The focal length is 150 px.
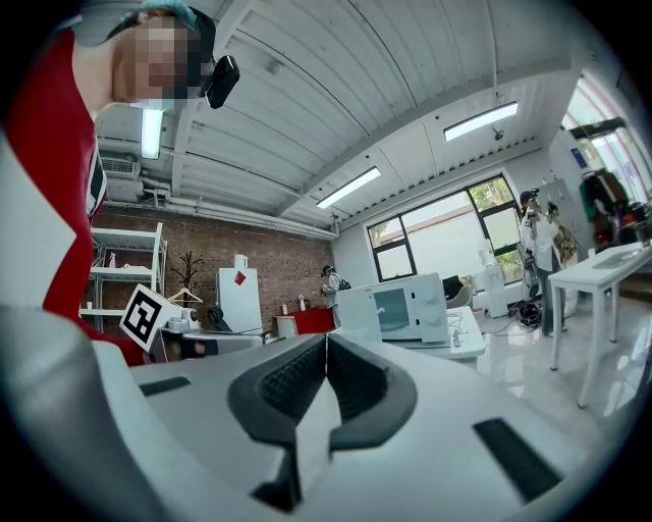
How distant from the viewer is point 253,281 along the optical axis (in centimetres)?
203.4

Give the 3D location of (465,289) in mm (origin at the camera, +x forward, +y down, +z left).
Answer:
(1479, 364, -1667)

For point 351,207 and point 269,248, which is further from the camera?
point 351,207

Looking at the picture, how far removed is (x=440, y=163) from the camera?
2.27 metres

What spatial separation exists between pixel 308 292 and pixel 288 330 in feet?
3.91

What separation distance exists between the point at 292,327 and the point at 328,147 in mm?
2783

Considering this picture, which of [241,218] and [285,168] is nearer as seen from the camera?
[285,168]

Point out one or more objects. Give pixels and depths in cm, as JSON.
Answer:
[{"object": "microwave", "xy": [414, 303], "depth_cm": 51.7}]

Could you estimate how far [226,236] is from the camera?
246.7cm

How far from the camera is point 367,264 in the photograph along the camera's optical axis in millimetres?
3810

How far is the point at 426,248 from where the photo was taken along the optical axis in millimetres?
3105

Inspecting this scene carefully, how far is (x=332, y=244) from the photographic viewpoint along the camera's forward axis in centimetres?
454.6

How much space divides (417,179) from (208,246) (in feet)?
13.65

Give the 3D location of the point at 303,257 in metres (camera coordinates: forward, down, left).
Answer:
(3.683, -0.036, 0.580)

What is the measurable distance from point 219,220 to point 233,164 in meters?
1.10

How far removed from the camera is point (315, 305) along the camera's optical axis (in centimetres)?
356.4

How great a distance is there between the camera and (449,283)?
7.574 ft

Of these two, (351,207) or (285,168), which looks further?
(351,207)
